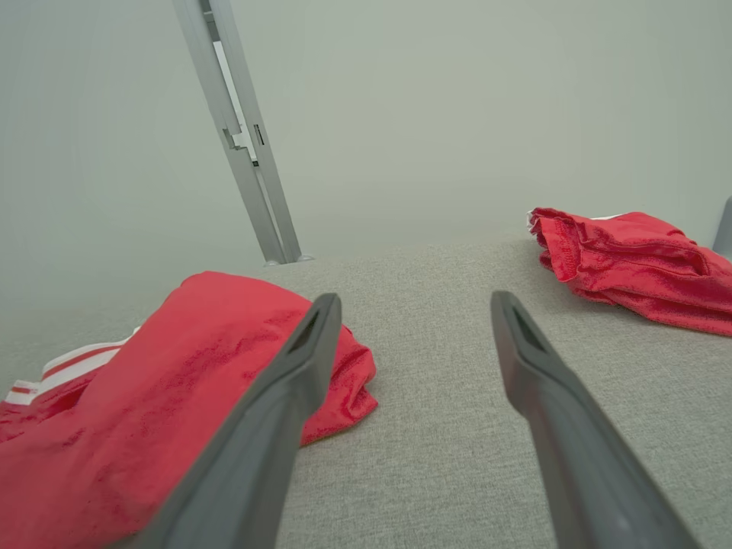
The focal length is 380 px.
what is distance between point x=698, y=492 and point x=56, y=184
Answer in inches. 38.1 inches
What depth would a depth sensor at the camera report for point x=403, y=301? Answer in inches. 13.7 inches
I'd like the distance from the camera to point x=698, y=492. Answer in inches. 6.6 inches
